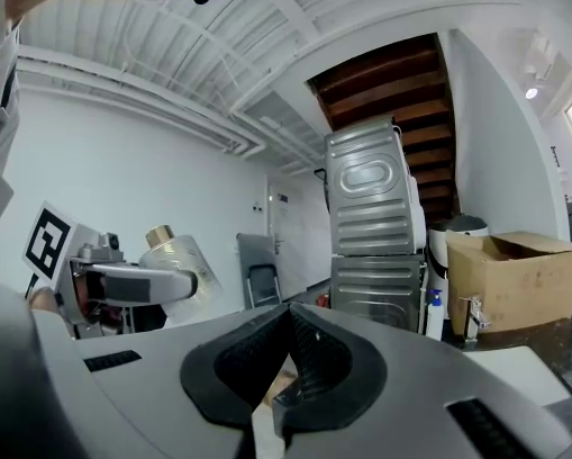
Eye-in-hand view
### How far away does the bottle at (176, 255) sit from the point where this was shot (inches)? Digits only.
5.6

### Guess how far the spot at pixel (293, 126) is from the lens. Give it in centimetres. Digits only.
211.4

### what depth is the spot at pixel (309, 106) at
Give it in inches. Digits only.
58.3

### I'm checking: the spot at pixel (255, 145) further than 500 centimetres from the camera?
No

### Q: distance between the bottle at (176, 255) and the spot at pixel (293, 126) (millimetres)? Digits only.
2456

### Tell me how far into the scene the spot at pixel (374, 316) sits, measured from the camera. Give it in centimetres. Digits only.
81.4

